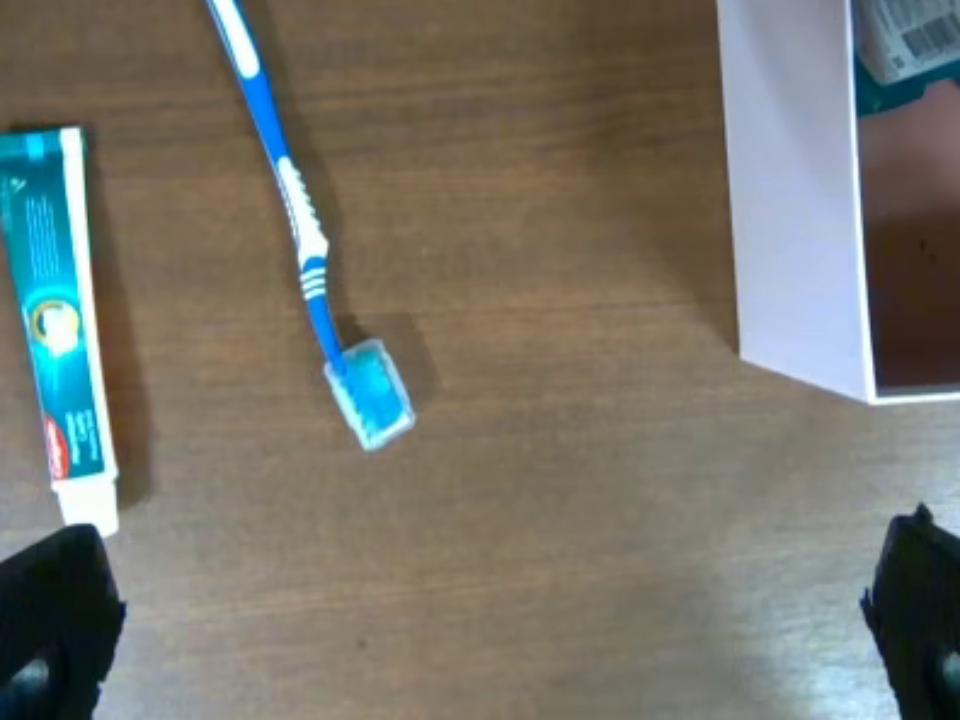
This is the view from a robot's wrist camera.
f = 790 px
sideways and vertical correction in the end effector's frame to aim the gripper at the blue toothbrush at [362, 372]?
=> Left 0.050 meters, down 0.085 meters.
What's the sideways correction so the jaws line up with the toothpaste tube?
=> Left 0.165 meters.
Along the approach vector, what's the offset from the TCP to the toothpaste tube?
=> 0.196 meters.
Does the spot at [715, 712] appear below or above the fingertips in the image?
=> Below.
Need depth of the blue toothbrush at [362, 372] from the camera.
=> 0.291 meters.
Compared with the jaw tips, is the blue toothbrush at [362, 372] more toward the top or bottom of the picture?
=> Top.
